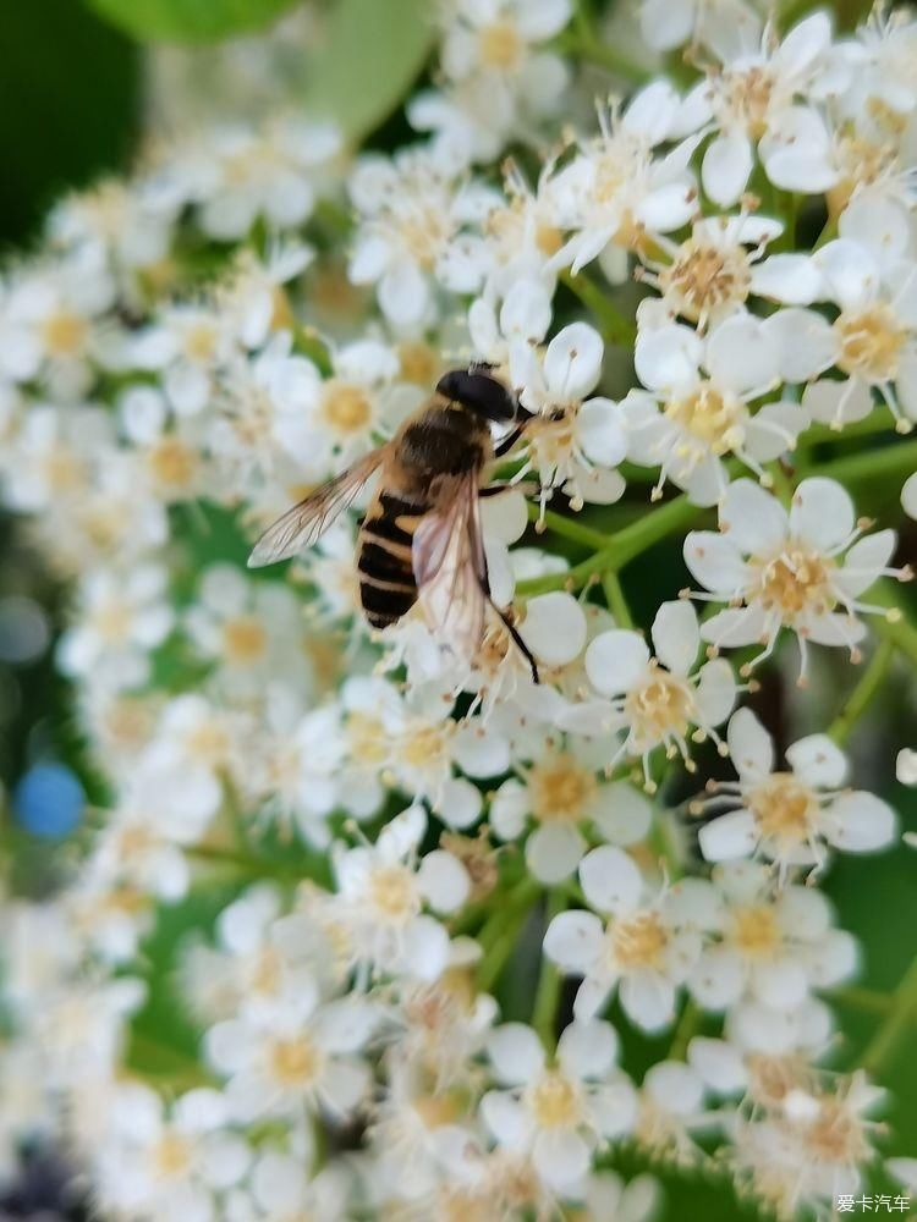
Q: distance camera the white flower at (790, 567)
A. 7.9 cm B. 3.9 cm C. 16.0 cm
A: A
Q: Give me the depth of the bee.
A. 4.0 cm B. 8.5 cm
A: B
Q: How far from the camera would you say the point at (494, 39) is?
A. 10.2 cm B. 7.0 cm
A: A
Q: From the camera's viewpoint, is the point at (109, 260) closer in than the point at (753, 100)?
A. Yes B. No
A: B
Q: What's the z-distance of the point at (117, 921) from the camera?
A. 10.7 cm B. 4.9 cm
A: A
